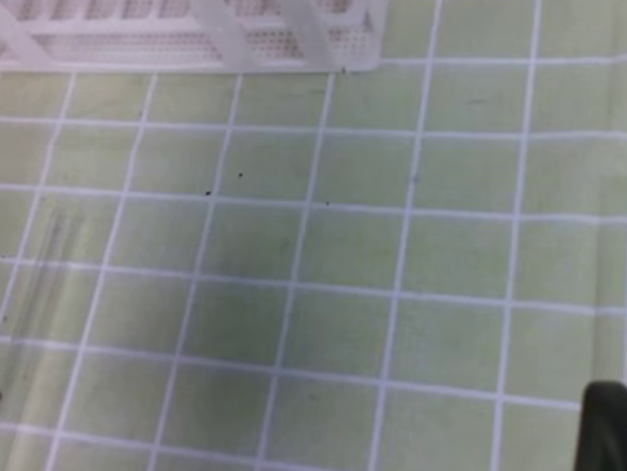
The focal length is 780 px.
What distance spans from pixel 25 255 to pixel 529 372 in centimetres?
24.4

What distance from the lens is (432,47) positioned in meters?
0.379

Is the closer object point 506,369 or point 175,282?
point 506,369

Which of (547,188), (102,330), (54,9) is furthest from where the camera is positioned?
(54,9)

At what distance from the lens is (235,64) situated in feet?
1.287

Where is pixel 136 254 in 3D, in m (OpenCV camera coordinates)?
(-0.084, 0.009, 0.374)

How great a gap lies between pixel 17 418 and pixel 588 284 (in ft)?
0.838

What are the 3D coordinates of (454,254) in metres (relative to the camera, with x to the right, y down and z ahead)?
(0.060, 0.008, 0.335)

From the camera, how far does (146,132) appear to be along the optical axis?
1.313 feet

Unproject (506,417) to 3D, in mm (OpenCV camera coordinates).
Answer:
(76, 71, 304)

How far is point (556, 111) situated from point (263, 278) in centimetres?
15.0

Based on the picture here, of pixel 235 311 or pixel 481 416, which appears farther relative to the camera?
pixel 235 311

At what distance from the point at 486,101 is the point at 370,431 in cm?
15.8

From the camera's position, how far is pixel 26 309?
37.7 cm

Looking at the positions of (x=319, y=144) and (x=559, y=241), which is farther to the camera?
(x=319, y=144)

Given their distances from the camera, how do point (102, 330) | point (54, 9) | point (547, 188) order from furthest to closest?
point (54, 9)
point (102, 330)
point (547, 188)

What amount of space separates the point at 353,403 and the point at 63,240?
16.7cm

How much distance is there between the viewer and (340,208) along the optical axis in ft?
1.173

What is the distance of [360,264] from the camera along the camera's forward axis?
34.5cm

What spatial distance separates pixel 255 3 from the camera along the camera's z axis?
357mm

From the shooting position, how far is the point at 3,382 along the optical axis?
0.364 m

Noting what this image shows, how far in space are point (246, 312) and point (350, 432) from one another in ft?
0.237

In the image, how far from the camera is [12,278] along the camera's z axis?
385 millimetres
